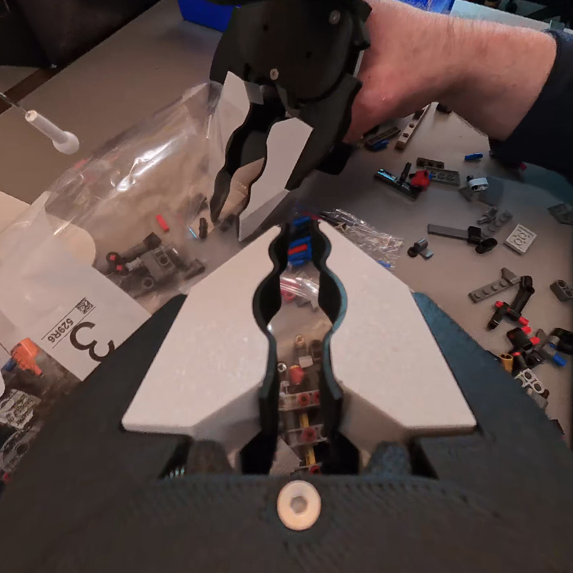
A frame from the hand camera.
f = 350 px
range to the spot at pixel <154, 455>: 0.062 m
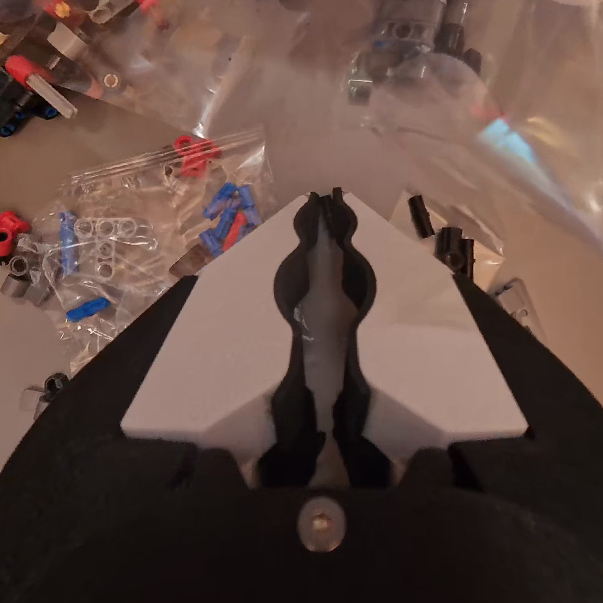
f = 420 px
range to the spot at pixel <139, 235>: 0.160 m
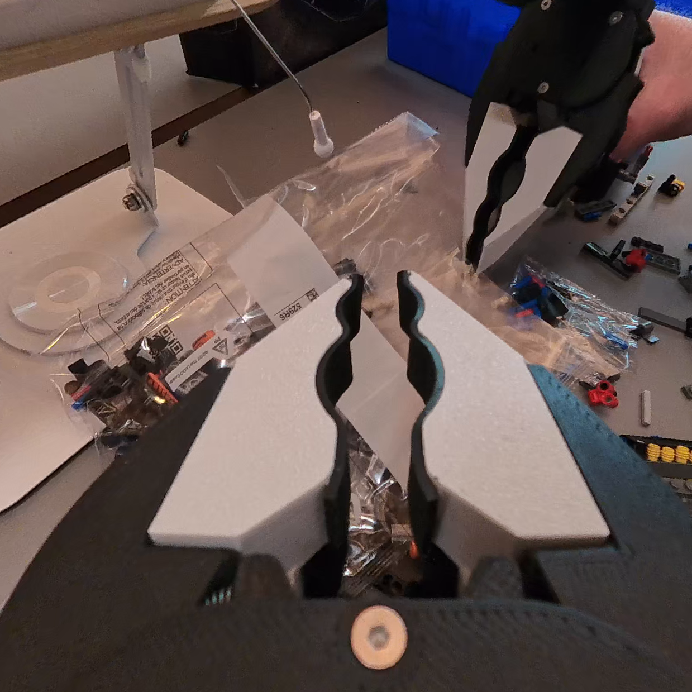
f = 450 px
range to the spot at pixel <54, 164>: 0.361 m
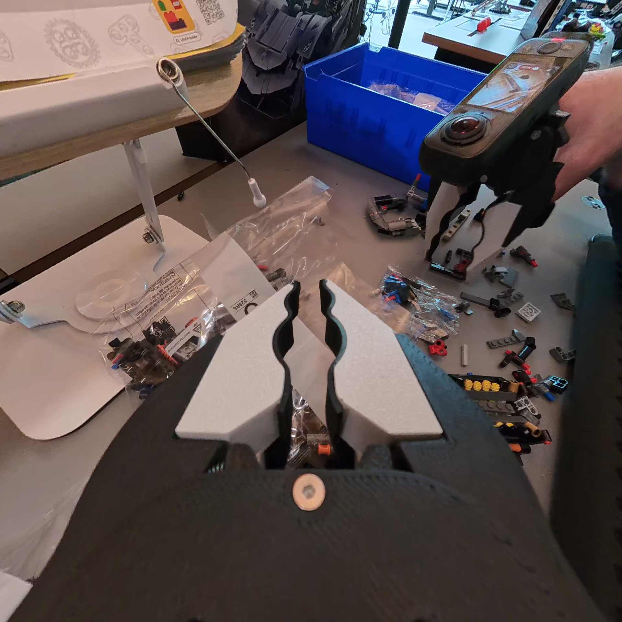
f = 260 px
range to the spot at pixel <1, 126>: 0.111 m
